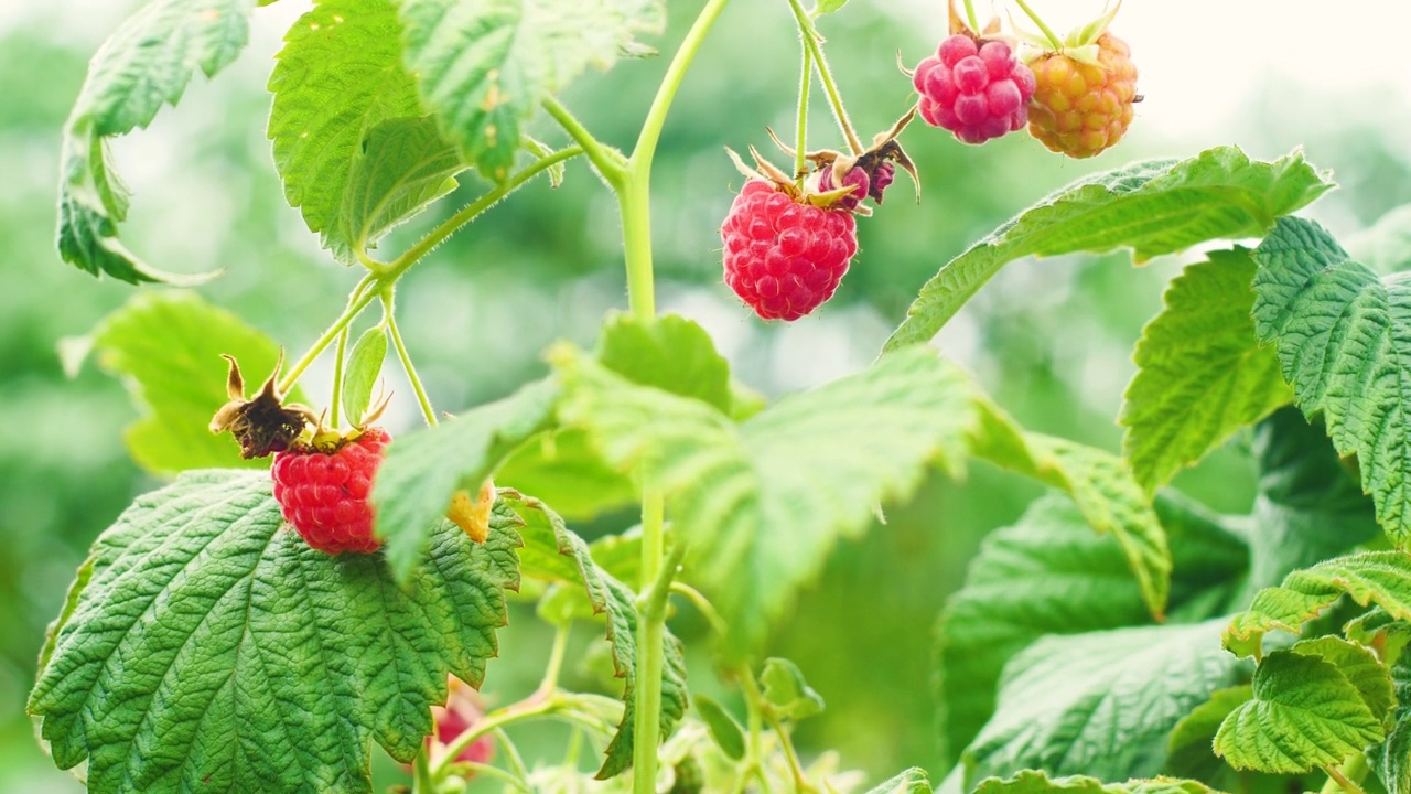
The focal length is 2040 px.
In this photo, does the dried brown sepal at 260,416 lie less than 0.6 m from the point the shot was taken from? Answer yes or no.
yes

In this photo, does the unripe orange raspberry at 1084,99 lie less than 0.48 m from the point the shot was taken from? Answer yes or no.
yes

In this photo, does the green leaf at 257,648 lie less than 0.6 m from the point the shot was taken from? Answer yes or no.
yes

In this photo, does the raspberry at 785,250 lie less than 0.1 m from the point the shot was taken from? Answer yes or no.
no

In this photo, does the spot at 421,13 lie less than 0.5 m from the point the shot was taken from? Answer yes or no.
yes

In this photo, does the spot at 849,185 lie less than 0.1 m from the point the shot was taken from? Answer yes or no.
no

